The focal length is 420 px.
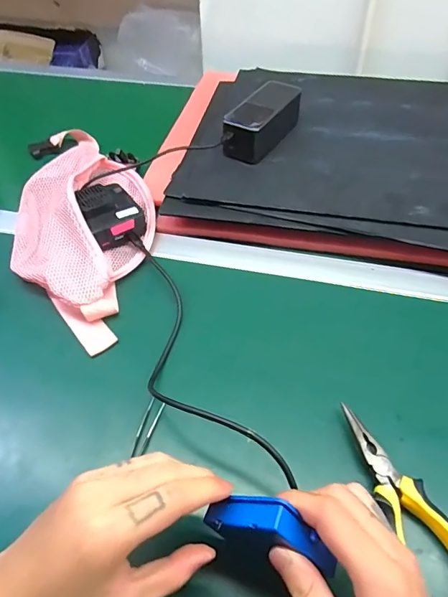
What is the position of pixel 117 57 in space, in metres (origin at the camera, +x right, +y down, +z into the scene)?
(-0.340, -0.770, 1.347)

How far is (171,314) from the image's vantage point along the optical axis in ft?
1.471

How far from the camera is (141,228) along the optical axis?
0.520 metres

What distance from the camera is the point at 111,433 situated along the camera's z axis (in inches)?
14.56

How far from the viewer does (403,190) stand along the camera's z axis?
0.498m

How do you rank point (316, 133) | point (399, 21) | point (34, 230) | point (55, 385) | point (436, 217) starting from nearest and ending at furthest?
point (55, 385) < point (436, 217) < point (34, 230) < point (316, 133) < point (399, 21)

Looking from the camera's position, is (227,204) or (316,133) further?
(316,133)

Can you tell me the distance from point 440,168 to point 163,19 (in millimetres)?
1019

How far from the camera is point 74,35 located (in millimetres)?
1420

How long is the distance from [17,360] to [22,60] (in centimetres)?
134.6

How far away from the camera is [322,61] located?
39.03 inches

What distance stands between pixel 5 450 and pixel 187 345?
18.3 centimetres

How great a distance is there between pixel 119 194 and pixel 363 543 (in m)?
0.445

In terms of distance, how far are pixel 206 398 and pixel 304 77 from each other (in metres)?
0.560

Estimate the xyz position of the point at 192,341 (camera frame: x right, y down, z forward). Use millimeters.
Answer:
(-32, 44, 431)

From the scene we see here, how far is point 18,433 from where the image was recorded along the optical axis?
37.1 centimetres

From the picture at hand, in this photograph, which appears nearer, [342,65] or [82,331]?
[82,331]

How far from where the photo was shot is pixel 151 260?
1.633 feet

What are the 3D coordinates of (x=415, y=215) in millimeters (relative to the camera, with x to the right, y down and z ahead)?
(215, -93, 476)

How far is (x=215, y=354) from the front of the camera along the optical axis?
16.81 inches

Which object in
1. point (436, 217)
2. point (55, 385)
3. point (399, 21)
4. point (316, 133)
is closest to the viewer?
point (55, 385)

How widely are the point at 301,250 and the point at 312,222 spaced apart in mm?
35

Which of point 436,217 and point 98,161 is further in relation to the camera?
point 98,161
